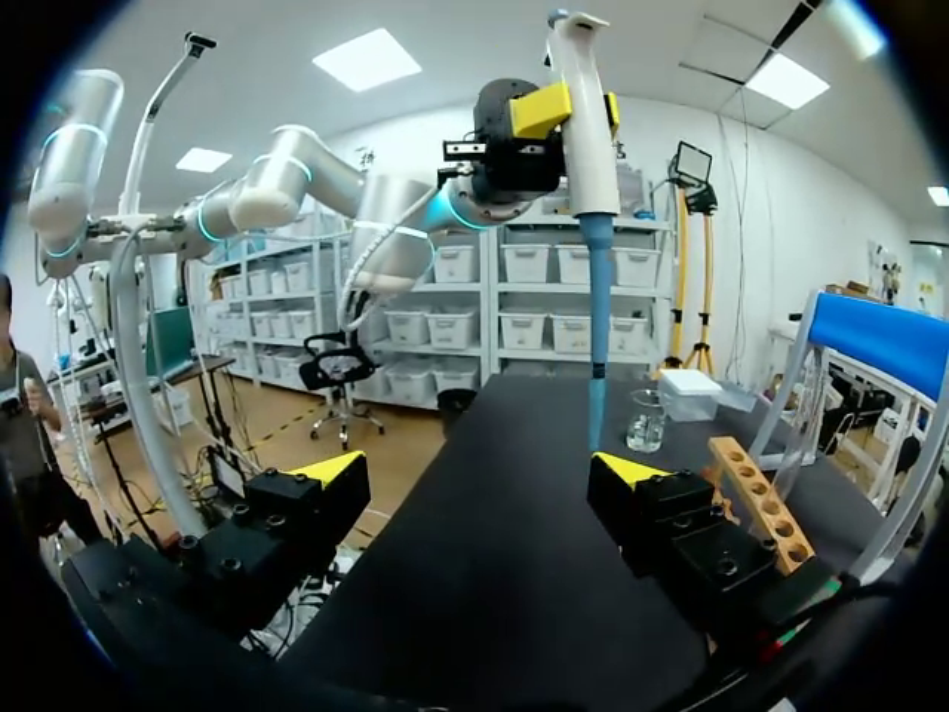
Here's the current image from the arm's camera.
In reality, the white box located at (525,260) is 0.24 m wide.
